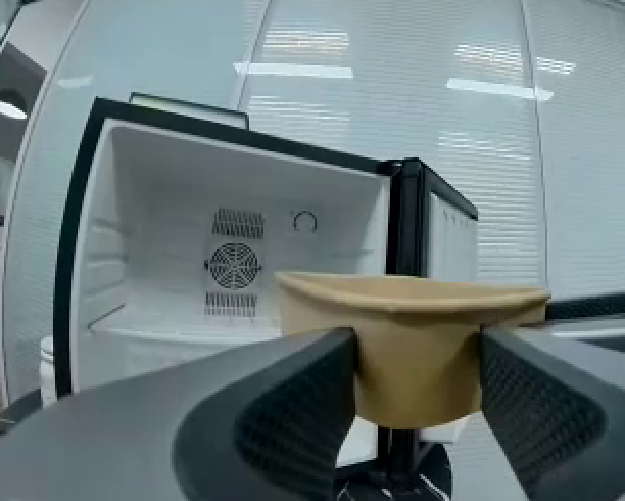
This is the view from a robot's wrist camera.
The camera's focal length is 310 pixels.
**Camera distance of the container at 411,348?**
9.7 cm

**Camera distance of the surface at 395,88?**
92.6 cm

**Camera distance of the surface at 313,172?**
42.8 cm

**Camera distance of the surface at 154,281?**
54.1 cm

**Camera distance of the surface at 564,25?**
77.4 cm

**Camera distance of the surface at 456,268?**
52.7 cm

